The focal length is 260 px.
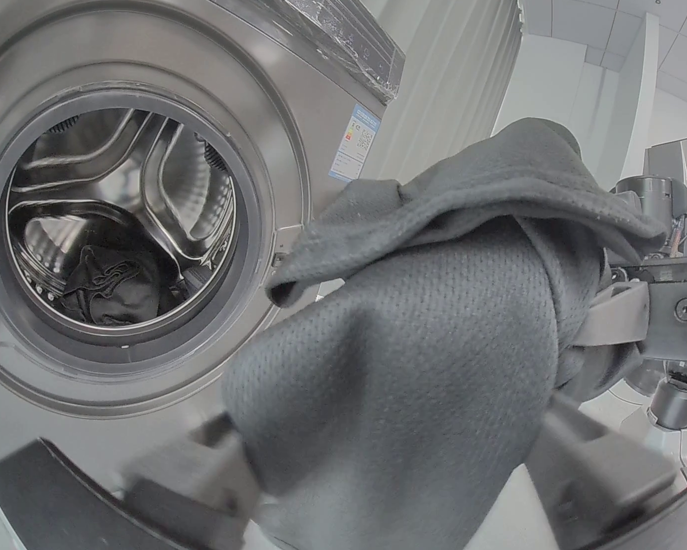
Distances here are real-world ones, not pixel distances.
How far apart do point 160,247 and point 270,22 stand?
1.576 ft

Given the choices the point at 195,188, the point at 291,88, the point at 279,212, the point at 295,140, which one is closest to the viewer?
the point at 291,88

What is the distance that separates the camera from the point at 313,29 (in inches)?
8.09

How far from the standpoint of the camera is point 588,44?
1136 millimetres

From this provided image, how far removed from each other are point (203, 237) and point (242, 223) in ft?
1.07

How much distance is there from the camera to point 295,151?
11.58 inches

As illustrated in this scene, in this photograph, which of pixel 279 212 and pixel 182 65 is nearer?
pixel 182 65

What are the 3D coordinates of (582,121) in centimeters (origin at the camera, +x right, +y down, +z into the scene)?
(222.8, -140.2, 149.9)

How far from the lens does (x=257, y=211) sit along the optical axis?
310 mm

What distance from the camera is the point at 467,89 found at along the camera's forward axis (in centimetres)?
126.8

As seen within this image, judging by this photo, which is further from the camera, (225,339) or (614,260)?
(225,339)

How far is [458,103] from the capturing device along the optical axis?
1.28m

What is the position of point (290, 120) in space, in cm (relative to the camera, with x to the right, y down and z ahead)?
(-6.7, -17.4, 26.5)

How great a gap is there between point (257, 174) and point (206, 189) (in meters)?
0.33

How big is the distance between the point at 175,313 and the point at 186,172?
297 mm

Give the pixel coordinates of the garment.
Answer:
[432,352]

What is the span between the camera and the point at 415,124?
1.10 m

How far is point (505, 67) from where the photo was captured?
5.025 ft
